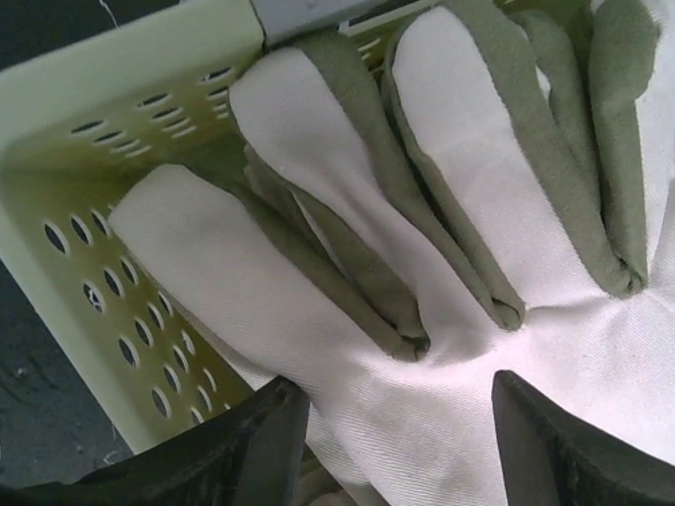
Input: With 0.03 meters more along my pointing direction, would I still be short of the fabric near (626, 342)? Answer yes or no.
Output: no
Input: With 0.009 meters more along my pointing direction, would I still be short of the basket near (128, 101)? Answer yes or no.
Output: yes
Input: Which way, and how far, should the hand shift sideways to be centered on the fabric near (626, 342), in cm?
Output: right: 7.1
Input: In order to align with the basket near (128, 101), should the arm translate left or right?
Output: left
